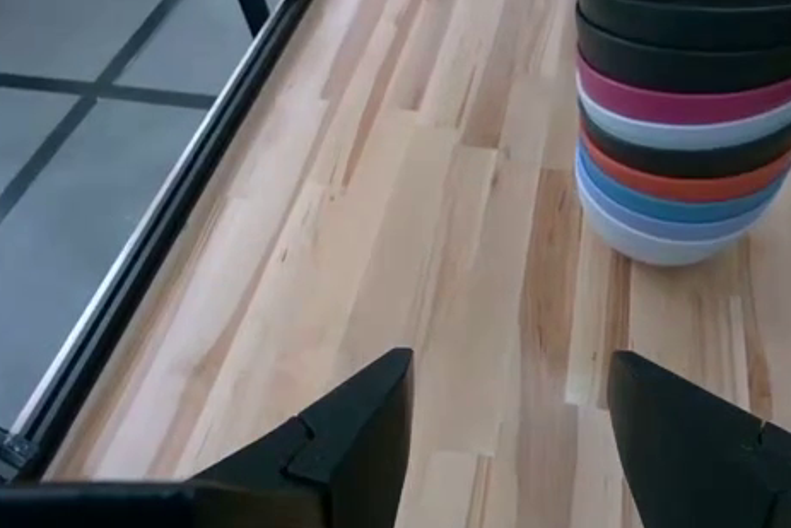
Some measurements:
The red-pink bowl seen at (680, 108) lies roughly 25 centimetres from the fingertips.
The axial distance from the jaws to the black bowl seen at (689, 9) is 21 centimetres.
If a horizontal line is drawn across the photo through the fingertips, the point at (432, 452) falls below it.
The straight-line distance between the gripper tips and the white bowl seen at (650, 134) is 26 centimetres.
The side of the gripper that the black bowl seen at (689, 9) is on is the right.
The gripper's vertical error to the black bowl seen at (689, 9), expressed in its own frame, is 9 centimetres up.
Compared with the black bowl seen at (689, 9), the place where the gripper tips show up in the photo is lower.
